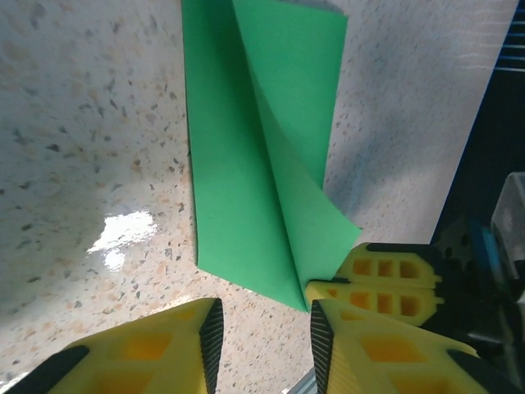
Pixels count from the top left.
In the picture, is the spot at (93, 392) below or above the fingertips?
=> Below.
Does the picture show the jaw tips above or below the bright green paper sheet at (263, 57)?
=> Below.
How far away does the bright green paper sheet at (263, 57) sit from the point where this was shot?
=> 124 millimeters.
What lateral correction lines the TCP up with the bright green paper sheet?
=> Left: 2 millimeters.
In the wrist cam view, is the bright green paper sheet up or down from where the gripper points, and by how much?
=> Up: 65 millimeters.
